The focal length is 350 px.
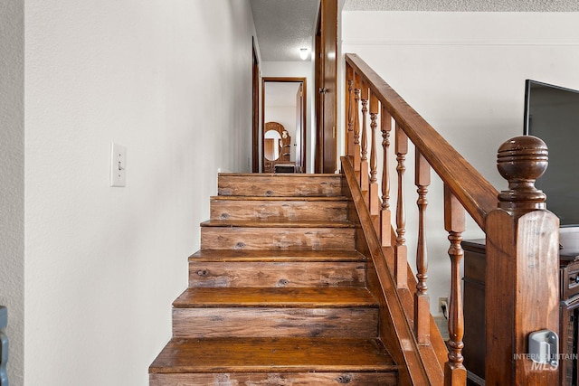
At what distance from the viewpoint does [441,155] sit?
3.29ft

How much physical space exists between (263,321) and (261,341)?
0.26 ft

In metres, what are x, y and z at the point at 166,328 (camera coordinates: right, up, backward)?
(-0.50, -0.55, -1.41)

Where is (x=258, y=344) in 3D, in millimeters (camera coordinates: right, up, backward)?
(-127, -616, -1409)

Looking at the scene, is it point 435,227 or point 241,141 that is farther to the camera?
point 241,141

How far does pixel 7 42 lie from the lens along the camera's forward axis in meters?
0.63

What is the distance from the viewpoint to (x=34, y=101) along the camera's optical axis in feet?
2.12

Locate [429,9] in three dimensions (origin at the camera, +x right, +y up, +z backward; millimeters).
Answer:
(979, 1287, -2436)

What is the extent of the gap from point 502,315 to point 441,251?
1.85 metres

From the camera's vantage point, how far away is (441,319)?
2.35 meters

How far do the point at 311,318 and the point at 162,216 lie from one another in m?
0.75

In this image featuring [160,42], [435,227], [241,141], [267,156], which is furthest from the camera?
[267,156]

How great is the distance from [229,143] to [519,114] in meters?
2.27

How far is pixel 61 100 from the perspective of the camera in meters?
0.72

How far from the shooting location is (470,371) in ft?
6.24

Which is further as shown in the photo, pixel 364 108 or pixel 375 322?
pixel 364 108

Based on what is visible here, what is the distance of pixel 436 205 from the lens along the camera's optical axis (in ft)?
8.08

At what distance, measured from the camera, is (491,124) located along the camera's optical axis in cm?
249

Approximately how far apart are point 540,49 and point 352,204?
1.84 meters

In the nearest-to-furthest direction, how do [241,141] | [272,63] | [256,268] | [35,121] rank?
1. [35,121]
2. [256,268]
3. [241,141]
4. [272,63]

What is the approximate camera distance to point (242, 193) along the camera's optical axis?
2.57 m

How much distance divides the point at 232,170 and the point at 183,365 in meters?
2.25

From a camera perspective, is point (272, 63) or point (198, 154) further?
point (272, 63)
